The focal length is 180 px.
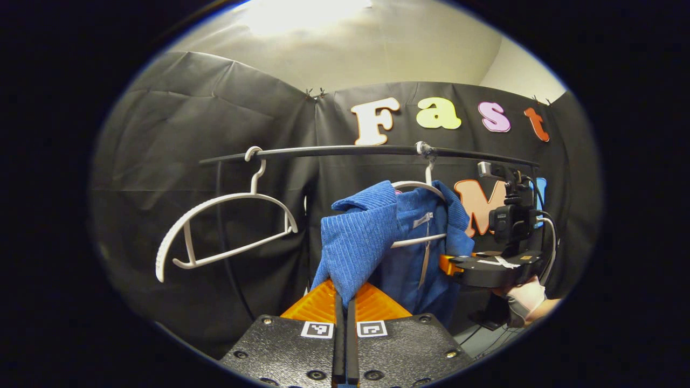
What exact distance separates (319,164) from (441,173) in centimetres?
62.8

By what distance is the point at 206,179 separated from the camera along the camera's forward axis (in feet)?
1.38

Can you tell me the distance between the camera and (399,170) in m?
0.74

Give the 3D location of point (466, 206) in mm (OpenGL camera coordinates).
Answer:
(491, -41, -574)

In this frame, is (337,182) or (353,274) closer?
(353,274)

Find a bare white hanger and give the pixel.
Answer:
(215, 229)

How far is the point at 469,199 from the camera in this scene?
567 millimetres

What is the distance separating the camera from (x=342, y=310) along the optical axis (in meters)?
0.09

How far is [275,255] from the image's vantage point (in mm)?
671

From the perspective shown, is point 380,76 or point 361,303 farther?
point 380,76

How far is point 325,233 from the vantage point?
128mm

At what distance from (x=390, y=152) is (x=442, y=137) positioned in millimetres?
594

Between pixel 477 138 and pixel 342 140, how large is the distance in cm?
70.4

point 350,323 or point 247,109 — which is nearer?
point 350,323

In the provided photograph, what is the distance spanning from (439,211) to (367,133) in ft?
2.21

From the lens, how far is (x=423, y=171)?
694 mm

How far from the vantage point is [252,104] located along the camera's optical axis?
0.57m

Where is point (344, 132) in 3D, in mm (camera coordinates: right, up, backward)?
(-4, 407, -891)

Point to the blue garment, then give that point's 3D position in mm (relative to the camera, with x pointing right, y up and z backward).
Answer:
[409,237], at (100, -70, -244)
